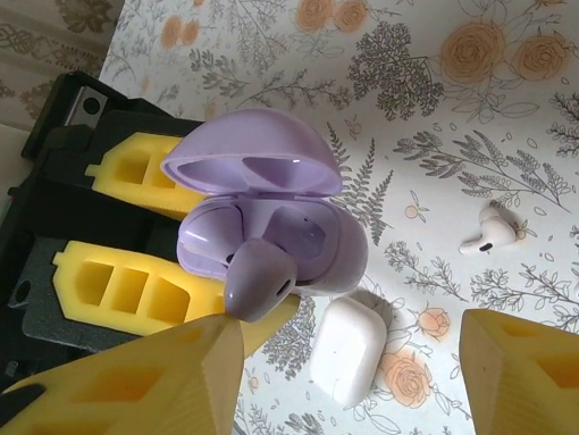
Q: 5.6 centimeters forward along the gripper axis — would that still leave it short of the earbud at x=497, y=235?
A: Yep.
Q: sideways and vertical correction to aim the gripper at the purple charging case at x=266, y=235? I need it in cm. No need to be exact.
A: 2 centimeters left, then 1 centimeter up.
Q: Is the earbud at x=497, y=235 on the left or right of the gripper as seen in the photo?
A: Right.
